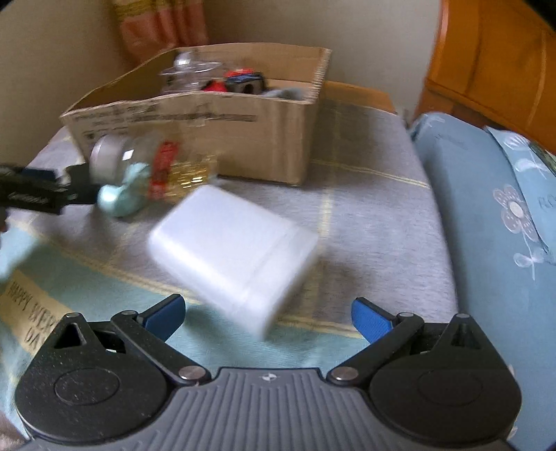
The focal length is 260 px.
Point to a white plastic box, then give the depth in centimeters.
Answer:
[232, 250], 12.6 centimeters

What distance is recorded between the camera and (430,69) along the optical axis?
0.531 meters

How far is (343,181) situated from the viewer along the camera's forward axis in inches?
8.90

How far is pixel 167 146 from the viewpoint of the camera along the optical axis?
16.8cm

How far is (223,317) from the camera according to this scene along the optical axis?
0.501 ft

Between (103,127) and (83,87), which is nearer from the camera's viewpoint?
(103,127)

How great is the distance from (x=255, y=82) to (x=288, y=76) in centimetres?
10.3

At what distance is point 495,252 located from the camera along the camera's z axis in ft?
1.005

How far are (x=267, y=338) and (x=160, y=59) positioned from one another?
1.328ft

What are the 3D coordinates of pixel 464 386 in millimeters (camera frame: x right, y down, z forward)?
(46, 36, 42)

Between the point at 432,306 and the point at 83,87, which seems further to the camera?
the point at 83,87

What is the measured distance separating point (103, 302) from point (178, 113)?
0.495ft

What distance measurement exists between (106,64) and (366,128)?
733mm

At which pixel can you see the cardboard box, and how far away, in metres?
(243, 138), 0.182 metres

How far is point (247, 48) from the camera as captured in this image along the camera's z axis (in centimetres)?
31.7

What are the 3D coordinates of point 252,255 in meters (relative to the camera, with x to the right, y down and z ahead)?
(-0.010, 0.009, 0.128)

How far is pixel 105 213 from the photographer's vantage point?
20.1 centimetres

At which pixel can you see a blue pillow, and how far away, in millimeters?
(487, 207), 359 millimeters

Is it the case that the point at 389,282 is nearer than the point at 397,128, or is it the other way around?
the point at 389,282

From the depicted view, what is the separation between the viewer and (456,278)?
30.8cm
